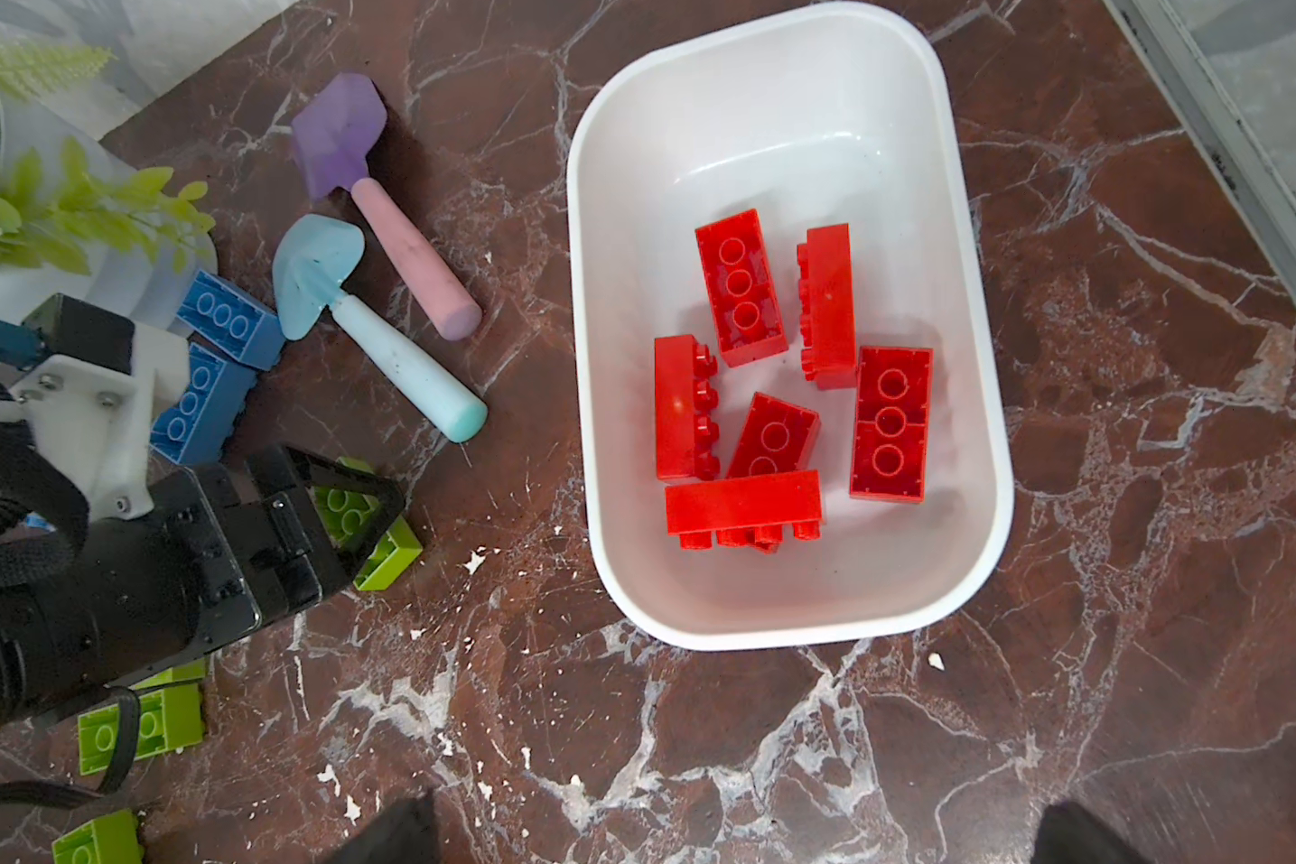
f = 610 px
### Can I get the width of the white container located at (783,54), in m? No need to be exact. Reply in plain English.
The width of the white container located at (783,54) is 0.16 m.

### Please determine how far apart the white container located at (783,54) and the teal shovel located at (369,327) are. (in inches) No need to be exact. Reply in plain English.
Measured point to point, the white container located at (783,54) and the teal shovel located at (369,327) are 10 in apart.

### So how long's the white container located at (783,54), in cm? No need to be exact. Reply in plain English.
In real life, the white container located at (783,54) is about 25 cm long.

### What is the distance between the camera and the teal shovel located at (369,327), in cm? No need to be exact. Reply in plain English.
The camera is separated from the teal shovel located at (369,327) by 34 cm.

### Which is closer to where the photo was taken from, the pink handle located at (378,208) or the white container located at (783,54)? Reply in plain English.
Comparing the pink handle located at (378,208) and the white container located at (783,54), the smaller distance from the camera belongs to the white container.

